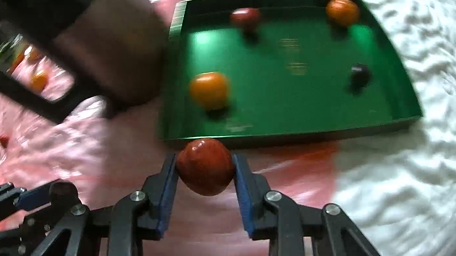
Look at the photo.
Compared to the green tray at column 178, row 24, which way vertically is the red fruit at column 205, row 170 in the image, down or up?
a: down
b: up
a
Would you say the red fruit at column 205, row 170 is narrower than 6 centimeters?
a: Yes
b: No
a
